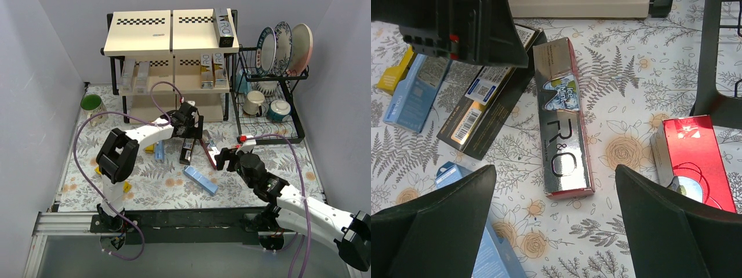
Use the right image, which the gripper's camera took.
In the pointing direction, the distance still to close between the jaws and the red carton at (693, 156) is 3 cm.
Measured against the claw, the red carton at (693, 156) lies right.
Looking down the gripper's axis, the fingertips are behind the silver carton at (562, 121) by 9 cm.
